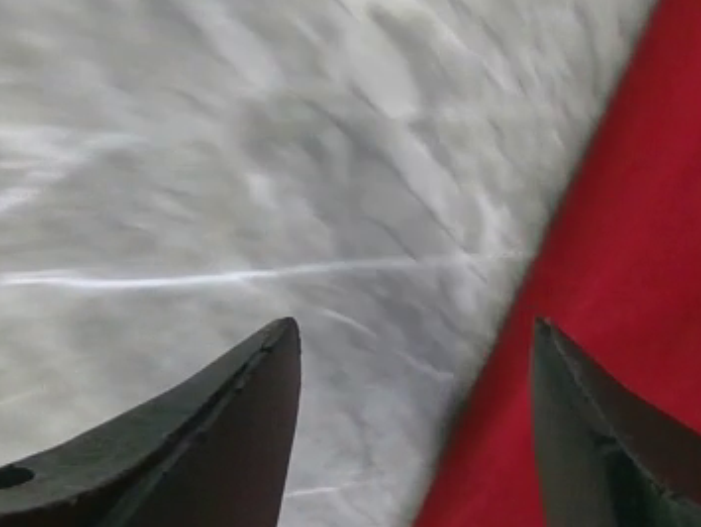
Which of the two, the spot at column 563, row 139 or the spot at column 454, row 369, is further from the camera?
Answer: spot at column 454, row 369
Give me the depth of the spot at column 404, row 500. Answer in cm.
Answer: 24.5
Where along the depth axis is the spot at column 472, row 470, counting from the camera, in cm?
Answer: 23.9
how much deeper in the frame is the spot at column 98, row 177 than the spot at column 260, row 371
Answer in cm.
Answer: 6.8
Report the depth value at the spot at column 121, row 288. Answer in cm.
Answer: 20.1
